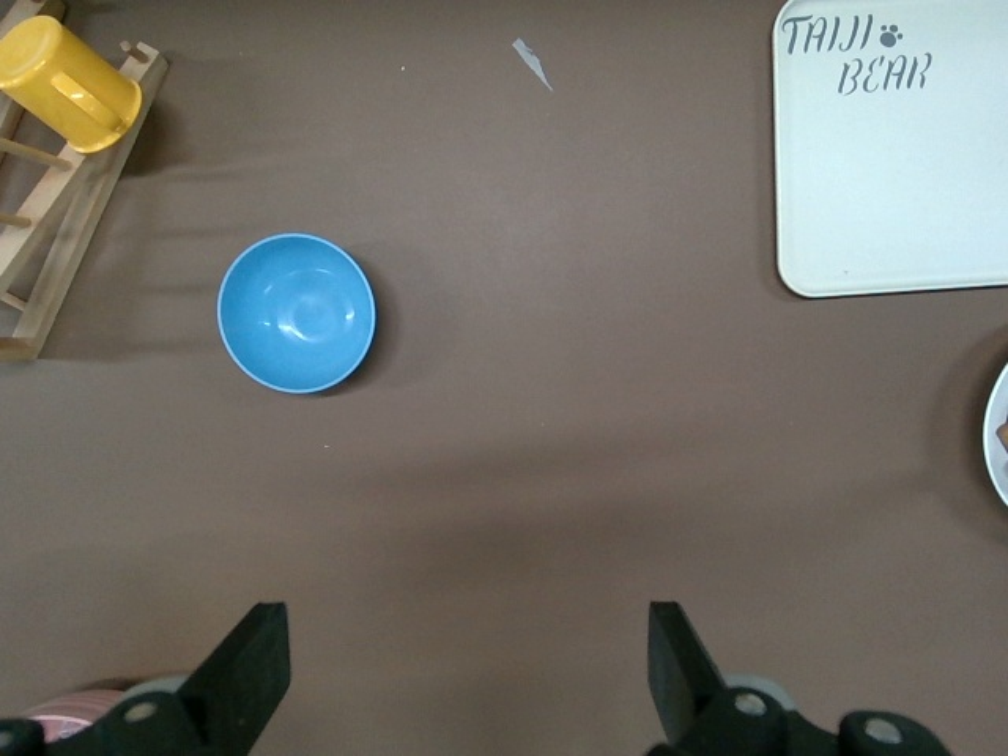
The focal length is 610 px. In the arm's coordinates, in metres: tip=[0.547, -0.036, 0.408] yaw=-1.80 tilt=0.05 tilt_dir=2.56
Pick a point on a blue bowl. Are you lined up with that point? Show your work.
Blue bowl: at (295, 303)
Spot straight below the gripper: (506, 391)
Offset right in the image ≈ -0.187 m
Offset up in the image ≈ 0.086 m
Image right, in the arm's axes = (cos(yaw), sin(yaw)) = (cos(-1.80), sin(-1.80)) = (-0.227, -0.974)
Image up, in the arm's axes = (-sin(yaw), cos(yaw)) = (0.974, -0.227)
Move = offset right × image right + offset up × image up = -0.187 × (-0.227, -0.974) + 0.086 × (0.974, -0.227) = (0.126, 0.163) m
Target = tip + move = (0.547, -0.036) + (0.126, 0.163) = (0.673, 0.127) m
Distance to move = √(0.126² + 0.163²) = 0.206 m
Lined up (within 0.02 m)? 0.206 ≥ 0.02, so no
